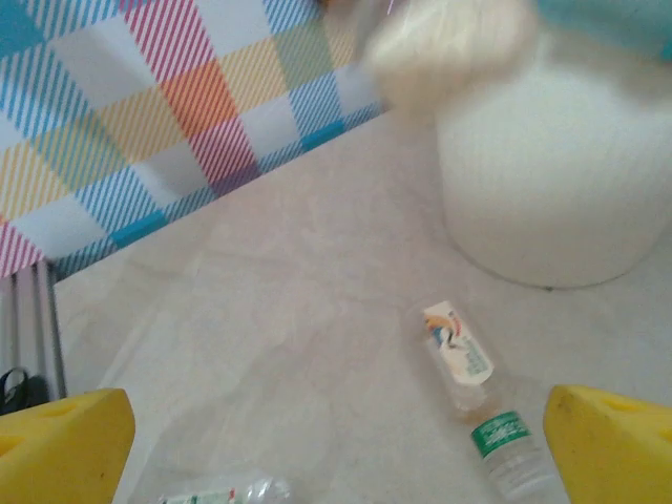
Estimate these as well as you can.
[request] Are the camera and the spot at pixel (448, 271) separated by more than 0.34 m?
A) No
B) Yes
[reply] B) Yes
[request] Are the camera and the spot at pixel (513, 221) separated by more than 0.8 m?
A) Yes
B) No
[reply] B) No
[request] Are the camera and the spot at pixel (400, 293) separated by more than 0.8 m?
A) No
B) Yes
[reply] A) No
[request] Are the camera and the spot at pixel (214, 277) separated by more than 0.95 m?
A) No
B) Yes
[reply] A) No
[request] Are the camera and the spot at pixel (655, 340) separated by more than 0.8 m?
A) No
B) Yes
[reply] A) No
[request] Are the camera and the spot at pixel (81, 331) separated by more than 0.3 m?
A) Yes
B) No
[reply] A) Yes
